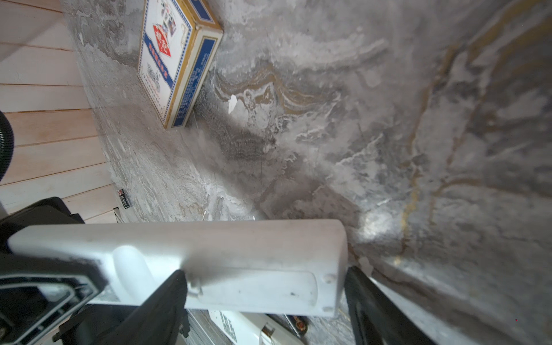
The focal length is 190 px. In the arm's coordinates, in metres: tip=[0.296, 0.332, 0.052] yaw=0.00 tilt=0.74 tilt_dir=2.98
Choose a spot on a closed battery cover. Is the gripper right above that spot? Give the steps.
Closed battery cover: pixel (254, 287)
Going straight down, the gripper lands at: (261, 279)
Error right in the picture ≈ 0.001 m
Error up in the picture ≈ 0.001 m
Picture right, in the arm's axes = (cos(yaw), sin(yaw)) = (cos(0.00), sin(0.00)) = (1.000, 0.000)
Picture up, in the arm's axes = (-sin(yaw), cos(yaw)) = (0.000, 1.000)
Move = error right * picture right + error up * picture up = 0.001 * (1.000, 0.000) + 0.001 * (0.000, 1.000) = (0.001, 0.001) m
Goal = tip + move = (0.296, 0.332) + (0.001, 0.001) = (0.297, 0.333) m
Length of the move = sqrt(0.001^2 + 0.001^2) = 0.001 m
Lined up (within 0.02 m)? 0.001 < 0.02, so yes
